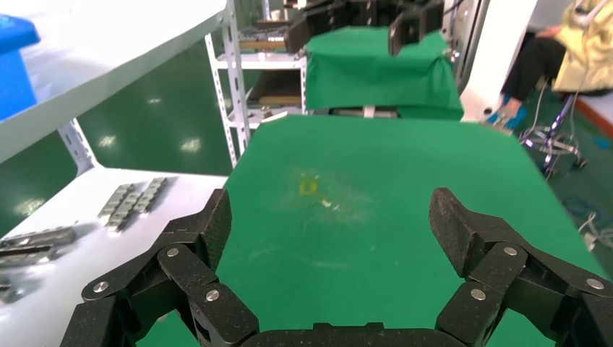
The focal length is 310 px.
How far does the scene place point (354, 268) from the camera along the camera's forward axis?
441 millimetres

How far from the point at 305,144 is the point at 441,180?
0.283m

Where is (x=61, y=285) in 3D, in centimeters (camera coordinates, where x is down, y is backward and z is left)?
(19.2, -54.3, 41.2)

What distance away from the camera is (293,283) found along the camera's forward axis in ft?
1.392

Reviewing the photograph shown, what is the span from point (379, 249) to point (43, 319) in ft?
1.734

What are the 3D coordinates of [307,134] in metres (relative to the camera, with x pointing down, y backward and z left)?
(-0.090, -0.710, -0.013)

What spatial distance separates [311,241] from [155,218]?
367mm

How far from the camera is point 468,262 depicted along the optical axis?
0.396 feet

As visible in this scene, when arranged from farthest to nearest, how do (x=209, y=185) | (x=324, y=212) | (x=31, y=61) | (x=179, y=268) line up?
(x=209, y=185) → (x=324, y=212) → (x=31, y=61) → (x=179, y=268)

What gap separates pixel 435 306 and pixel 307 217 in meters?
0.223

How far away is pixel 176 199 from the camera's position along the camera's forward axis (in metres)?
0.701

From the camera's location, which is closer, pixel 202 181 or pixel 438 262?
pixel 438 262

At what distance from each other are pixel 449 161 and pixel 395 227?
0.715 feet

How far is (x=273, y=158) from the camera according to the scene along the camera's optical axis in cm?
64.4

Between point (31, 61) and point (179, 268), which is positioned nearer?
point (179, 268)

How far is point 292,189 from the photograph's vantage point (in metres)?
0.572

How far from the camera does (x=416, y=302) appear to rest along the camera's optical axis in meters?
0.402

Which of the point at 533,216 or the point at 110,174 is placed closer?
the point at 533,216

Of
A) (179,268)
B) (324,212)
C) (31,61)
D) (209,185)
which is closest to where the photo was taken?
(179,268)

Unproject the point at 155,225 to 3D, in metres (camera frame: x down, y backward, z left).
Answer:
(0.107, -0.641, 0.301)

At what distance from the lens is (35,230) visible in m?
0.644

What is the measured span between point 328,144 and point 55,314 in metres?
0.557

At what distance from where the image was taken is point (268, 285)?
0.422 m
